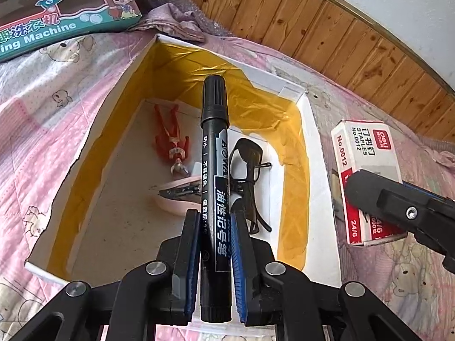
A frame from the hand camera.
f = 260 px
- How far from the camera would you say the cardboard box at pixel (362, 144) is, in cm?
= 13
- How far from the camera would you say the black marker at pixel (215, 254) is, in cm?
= 11
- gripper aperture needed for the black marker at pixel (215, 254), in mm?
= 13
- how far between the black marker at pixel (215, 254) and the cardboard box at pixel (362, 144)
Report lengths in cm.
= 10
